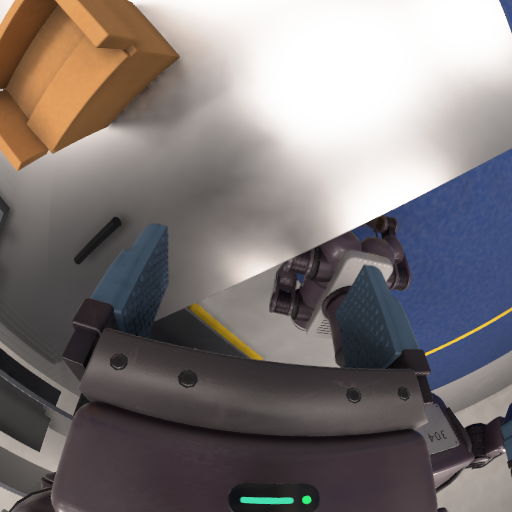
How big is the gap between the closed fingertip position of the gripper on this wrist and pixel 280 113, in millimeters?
267

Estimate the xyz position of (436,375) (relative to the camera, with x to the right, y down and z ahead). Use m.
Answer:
(2.335, 1.546, 2.624)

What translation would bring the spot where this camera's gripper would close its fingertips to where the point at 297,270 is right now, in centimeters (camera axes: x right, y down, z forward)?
(13.6, 3.9, 74.9)

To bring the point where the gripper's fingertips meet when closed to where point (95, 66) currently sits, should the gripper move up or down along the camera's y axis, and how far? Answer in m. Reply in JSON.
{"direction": "up", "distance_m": 0.176}

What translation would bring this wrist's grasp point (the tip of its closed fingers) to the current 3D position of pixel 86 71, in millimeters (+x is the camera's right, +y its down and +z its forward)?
(-154, -174, 30)

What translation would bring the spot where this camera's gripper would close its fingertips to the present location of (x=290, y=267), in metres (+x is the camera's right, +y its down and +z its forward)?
(0.113, 0.029, 0.751)

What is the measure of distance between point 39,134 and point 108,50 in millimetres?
121

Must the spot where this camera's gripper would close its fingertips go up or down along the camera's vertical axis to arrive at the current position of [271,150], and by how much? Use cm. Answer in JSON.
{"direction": "up", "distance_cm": 15.4}

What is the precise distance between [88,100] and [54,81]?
1.87 inches

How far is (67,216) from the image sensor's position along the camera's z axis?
41.7cm

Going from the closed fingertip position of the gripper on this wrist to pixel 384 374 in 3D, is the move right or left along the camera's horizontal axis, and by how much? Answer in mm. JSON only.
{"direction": "right", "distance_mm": 35}

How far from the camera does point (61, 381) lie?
164.6 centimetres

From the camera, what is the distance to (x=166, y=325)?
1.82 meters

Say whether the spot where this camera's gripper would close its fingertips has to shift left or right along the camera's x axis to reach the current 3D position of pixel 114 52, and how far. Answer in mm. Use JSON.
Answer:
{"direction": "left", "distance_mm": 123}

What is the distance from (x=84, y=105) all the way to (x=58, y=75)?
0.150ft

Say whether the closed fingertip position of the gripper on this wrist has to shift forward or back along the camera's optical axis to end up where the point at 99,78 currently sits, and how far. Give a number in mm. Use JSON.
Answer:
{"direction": "forward", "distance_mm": 37}

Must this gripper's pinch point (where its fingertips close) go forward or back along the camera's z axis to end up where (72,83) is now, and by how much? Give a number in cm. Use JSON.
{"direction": "forward", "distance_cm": 3.5}

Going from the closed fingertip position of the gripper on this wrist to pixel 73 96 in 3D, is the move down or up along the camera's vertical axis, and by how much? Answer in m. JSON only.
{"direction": "up", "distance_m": 0.159}

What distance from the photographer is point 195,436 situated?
0.05 m

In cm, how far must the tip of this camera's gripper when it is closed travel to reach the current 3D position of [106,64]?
22.1
